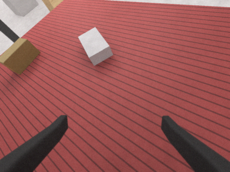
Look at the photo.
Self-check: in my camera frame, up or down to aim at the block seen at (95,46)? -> up
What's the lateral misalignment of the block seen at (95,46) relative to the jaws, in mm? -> left: 35mm
